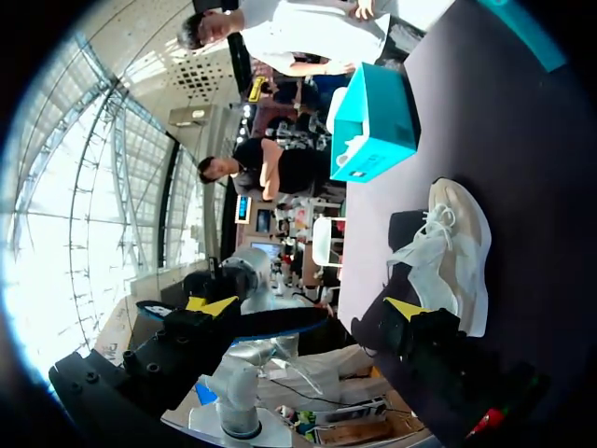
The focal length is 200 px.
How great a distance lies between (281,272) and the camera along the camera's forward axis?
10.061ft

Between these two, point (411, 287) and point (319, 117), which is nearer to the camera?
point (411, 287)

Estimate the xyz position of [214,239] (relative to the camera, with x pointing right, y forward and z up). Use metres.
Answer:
(-3.665, 6.751, -0.371)

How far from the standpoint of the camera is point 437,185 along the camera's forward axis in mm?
284

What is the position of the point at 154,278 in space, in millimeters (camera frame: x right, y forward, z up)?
(-4536, 4201, -1416)

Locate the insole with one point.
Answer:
[270,321]

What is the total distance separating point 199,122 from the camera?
16.287ft

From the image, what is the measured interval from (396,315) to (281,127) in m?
5.242

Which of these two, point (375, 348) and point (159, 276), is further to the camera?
point (159, 276)

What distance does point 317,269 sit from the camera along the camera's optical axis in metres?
2.725

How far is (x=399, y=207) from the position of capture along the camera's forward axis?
51.1cm

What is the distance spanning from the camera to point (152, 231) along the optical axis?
4.383 m

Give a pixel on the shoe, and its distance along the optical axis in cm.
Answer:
(457, 251), 21.5 cm

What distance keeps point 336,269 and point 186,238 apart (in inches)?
220.39

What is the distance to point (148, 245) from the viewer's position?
4.208 m

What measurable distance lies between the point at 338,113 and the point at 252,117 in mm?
5862

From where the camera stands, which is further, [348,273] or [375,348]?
[348,273]

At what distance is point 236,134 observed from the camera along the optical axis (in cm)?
572.9

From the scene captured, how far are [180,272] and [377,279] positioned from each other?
6.665 m
